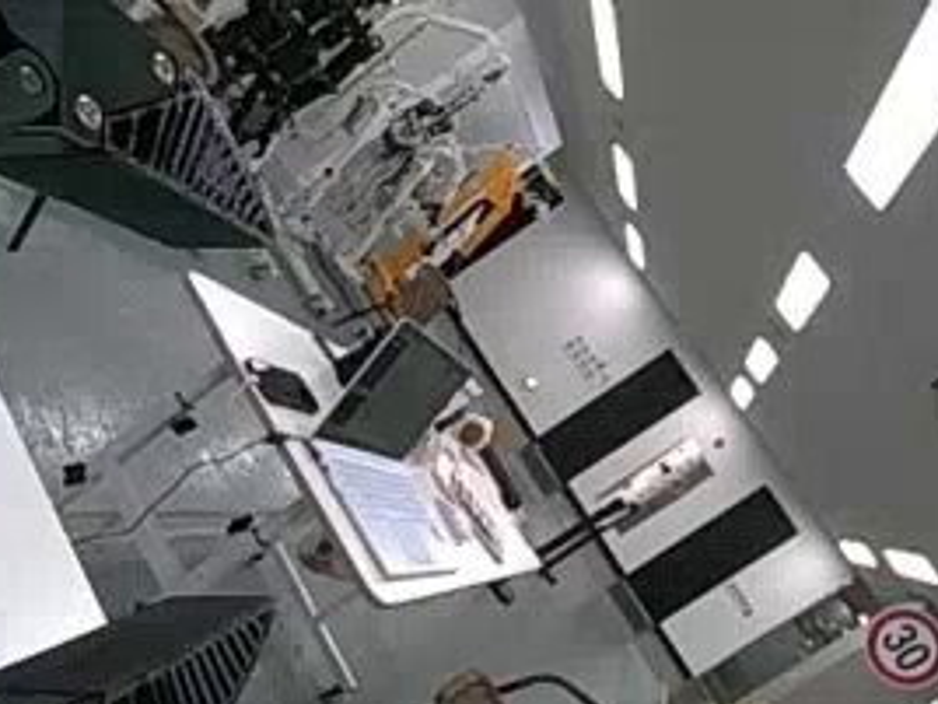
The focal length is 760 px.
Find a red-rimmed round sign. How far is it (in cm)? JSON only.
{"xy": [908, 649], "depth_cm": 432.7}
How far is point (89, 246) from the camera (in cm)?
253.8
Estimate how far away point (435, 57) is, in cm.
579.9
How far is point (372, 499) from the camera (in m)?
1.207
